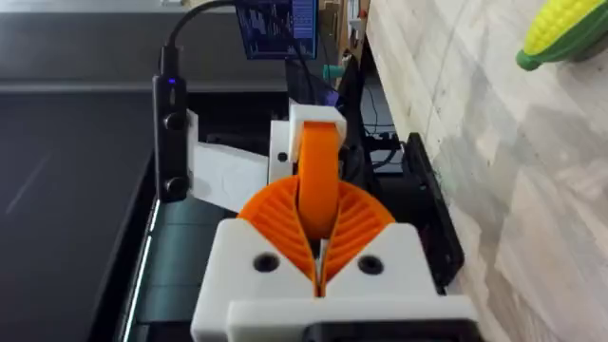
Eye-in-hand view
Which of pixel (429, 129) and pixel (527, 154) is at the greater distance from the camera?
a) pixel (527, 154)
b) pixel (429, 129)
b) pixel (429, 129)
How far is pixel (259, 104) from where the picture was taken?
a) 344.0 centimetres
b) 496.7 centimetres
a) 344.0 centimetres
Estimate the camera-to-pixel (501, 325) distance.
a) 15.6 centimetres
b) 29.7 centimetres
b) 29.7 centimetres
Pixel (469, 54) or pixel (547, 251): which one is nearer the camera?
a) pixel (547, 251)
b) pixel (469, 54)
a) pixel (547, 251)
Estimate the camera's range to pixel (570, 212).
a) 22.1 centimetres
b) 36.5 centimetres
a) 22.1 centimetres
